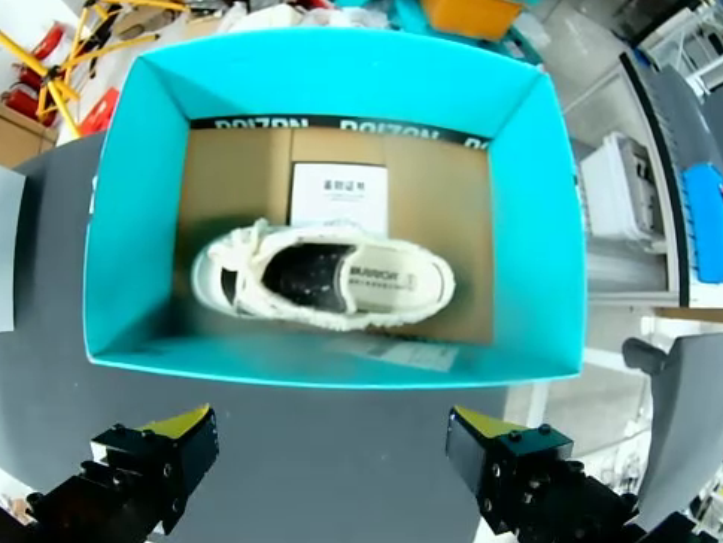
In the actual world, the shoe at (x=331, y=276) is how far from the teal box at (x=136, y=328)?
20 cm
how far away is the shoe from the camera in this shot
It's roughly 26 cm from the lens.
need width of the shoe
9 cm
From where this photo was taken, how far away is the teal box at (x=136, y=328)?
About 26 cm.
Tell me the distance from the camera to the white paper slip at (x=328, y=191).
Looks like 35 cm.
